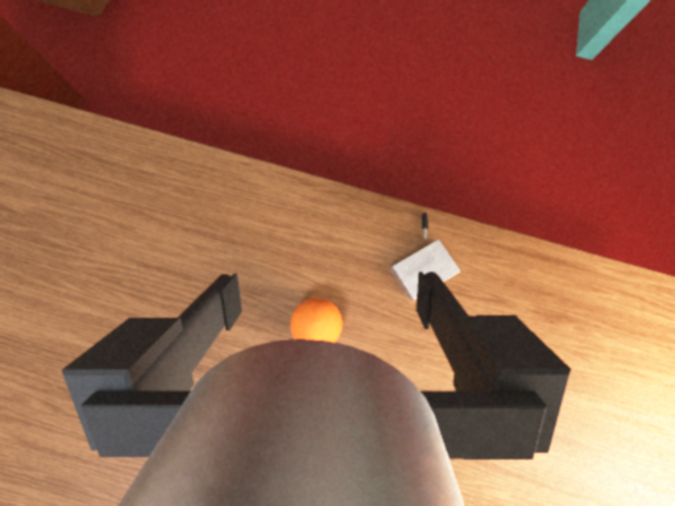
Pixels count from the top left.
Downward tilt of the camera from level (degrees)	75 deg
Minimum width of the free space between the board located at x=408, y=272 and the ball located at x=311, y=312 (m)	0.10 m
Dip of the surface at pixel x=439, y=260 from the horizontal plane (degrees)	1 deg
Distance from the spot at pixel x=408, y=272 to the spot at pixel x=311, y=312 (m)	0.16 m
